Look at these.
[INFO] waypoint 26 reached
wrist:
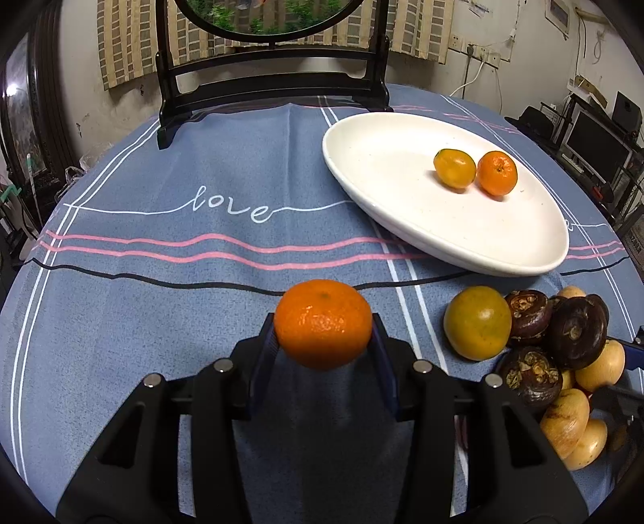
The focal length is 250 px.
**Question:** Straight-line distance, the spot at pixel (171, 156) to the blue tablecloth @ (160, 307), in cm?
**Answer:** 21.2

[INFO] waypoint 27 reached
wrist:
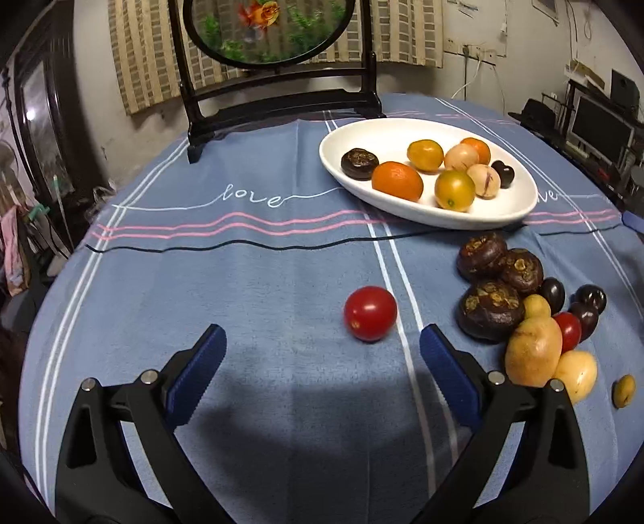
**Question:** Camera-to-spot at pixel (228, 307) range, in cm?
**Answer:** 15.6

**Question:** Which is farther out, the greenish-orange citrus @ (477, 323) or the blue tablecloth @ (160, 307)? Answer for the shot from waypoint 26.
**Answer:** blue tablecloth

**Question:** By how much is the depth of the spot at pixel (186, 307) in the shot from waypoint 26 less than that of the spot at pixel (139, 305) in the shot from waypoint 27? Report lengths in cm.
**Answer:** 3.4

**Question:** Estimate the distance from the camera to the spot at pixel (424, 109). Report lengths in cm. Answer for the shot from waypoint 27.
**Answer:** 44.3

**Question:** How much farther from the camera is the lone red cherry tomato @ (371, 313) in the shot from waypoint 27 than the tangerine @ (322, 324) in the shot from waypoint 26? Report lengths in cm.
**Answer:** 3.0

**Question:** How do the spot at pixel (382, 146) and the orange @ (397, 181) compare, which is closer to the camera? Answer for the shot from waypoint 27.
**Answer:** orange @ (397, 181)

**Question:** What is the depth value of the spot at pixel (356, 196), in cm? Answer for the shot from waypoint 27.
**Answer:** 20.8

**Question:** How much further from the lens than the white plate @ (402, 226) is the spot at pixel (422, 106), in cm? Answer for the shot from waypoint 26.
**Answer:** 25.4

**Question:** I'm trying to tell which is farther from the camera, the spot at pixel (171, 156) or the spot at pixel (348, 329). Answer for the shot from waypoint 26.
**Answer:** spot at pixel (171, 156)

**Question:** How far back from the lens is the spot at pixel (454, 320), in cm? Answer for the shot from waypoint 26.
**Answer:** 10.9

